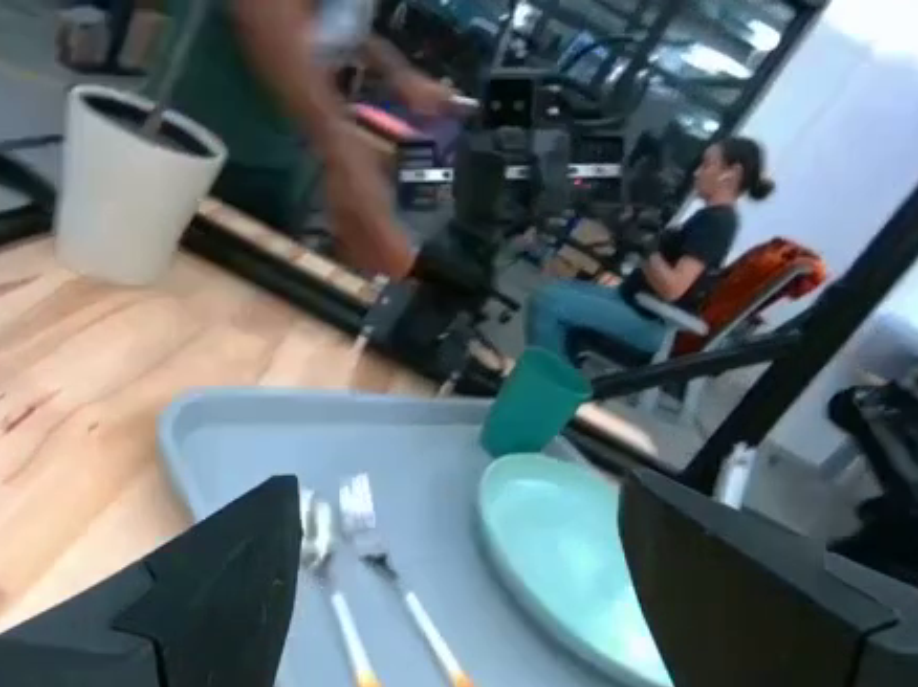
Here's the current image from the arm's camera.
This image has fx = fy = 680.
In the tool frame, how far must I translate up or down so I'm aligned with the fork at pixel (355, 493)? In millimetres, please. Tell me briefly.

Shift 201mm down.

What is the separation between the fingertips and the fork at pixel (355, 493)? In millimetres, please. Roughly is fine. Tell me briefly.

Looks like 419mm.

